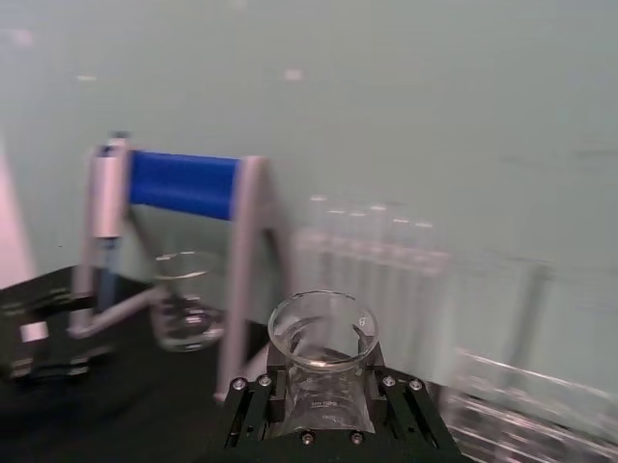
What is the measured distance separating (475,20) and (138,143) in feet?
1.668

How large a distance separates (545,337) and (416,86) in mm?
285

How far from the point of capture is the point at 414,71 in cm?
37.5

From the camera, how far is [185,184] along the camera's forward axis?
448 millimetres

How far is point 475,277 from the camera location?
401 mm

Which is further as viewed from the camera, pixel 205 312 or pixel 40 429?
pixel 205 312

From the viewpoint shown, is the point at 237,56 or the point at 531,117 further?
the point at 237,56

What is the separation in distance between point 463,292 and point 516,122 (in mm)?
182

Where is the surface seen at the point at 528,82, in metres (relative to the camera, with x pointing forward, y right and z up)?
(0.329, 0.194, 0.131)

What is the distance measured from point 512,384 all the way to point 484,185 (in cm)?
21.5

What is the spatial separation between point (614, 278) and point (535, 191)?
103mm

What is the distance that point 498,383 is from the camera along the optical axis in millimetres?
407

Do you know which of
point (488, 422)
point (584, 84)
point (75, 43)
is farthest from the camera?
point (75, 43)

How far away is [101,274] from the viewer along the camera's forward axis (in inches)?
20.99

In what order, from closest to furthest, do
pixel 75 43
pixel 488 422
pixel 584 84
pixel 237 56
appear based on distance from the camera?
1. pixel 584 84
2. pixel 488 422
3. pixel 237 56
4. pixel 75 43

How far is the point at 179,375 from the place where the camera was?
1.553 ft

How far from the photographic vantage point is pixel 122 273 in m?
0.749

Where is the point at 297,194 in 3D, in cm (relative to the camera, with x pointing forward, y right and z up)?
(48.7, -1.1, 4.8)

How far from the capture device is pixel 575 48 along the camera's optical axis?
1.007 feet

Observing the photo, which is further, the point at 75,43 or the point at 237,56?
the point at 75,43

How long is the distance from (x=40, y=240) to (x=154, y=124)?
0.547m

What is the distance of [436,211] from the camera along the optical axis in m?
0.403

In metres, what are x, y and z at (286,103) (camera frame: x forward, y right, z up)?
(0.459, -0.025, 0.155)
